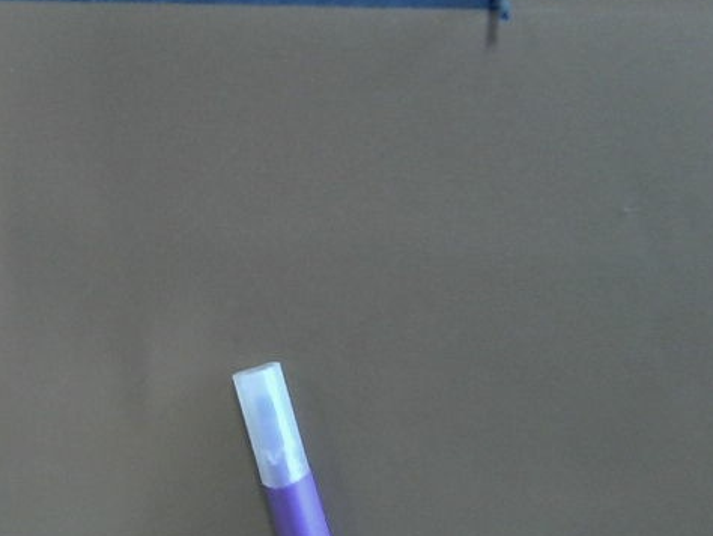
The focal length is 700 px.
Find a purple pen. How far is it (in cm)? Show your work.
Location: (294, 503)
Edge pixels: (270, 506), (316, 493)
Apparent size = √((316 − 270)² + (506 − 493)²) = 48 px
Real size ≈ 1.5 cm
Depth = focal length × real size / apparent size = 700 × 1.5 / 48 = 21.9 cm
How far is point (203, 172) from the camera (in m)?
0.23
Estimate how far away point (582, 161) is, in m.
0.21
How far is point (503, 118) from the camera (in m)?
0.21
